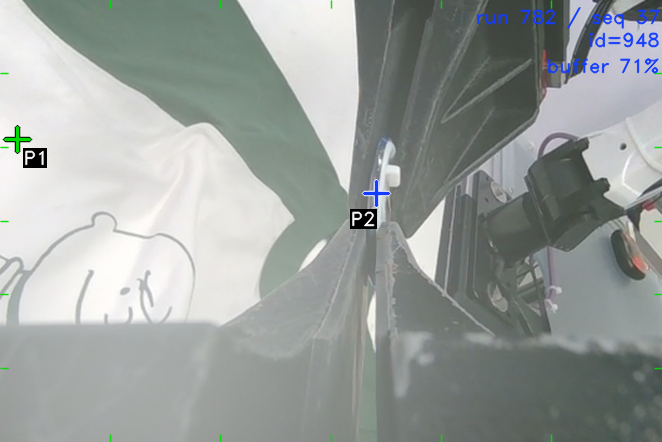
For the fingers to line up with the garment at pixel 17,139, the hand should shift 20.0 centimeters left.
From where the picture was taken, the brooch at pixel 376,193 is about 15.5 centimeters away.
